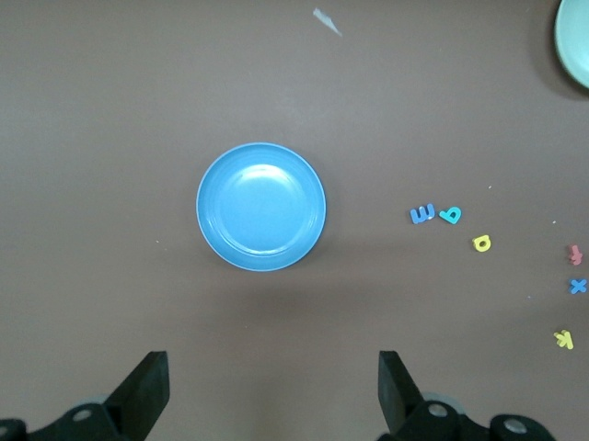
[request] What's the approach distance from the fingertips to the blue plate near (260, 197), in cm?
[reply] 40.0cm
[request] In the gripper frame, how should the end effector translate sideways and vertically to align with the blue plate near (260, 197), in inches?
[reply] Left 1.9in / up 2.7in
